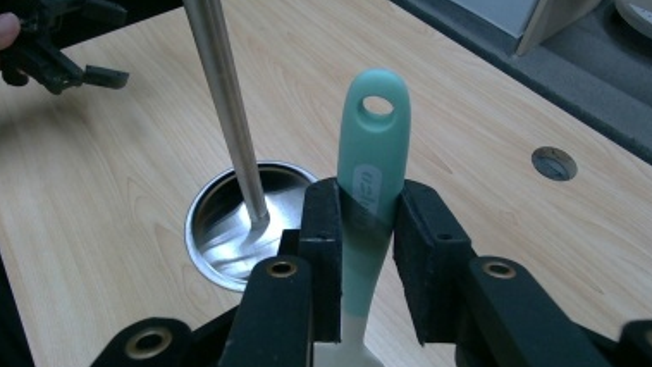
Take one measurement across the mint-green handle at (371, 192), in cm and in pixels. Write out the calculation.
Physical size ≈ 1.5 cm
Opposite edges: (342, 190), (397, 195)
Apparent size = √((397 − 342)² + (195 − 190)²) = 55 px
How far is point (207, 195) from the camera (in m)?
0.380
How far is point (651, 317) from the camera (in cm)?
32.0
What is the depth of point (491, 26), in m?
1.451
